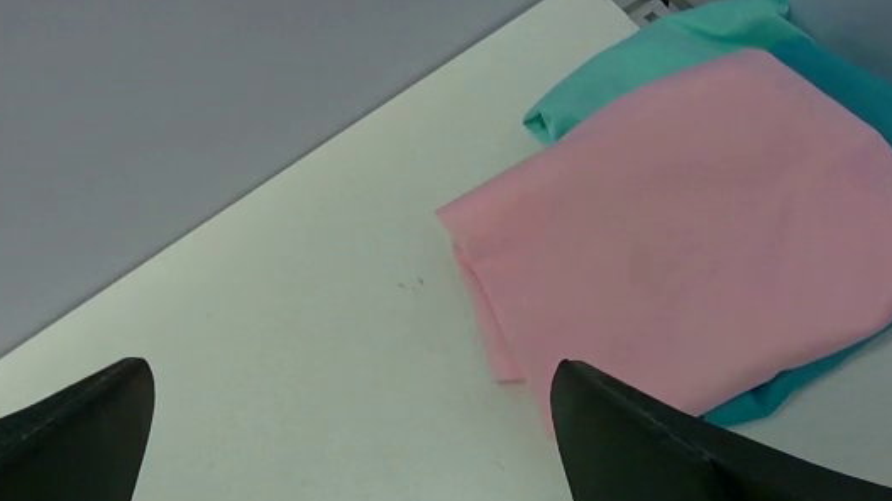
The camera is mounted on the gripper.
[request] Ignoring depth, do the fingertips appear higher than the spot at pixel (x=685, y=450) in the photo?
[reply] Yes.
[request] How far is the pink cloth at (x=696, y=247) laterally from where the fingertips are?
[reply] About 21.2 centimetres right, I think.
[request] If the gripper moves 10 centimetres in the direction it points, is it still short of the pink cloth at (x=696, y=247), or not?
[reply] Yes
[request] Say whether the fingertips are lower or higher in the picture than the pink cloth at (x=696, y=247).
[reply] In the picture, the fingertips appear lower than the pink cloth at (x=696, y=247).
